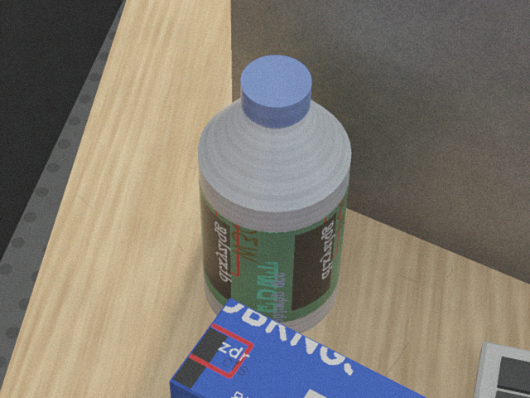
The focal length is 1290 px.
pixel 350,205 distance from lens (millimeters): 687
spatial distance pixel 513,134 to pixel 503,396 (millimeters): 122
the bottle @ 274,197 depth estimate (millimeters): 555
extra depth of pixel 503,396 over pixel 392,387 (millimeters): 186
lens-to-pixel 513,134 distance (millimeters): 587
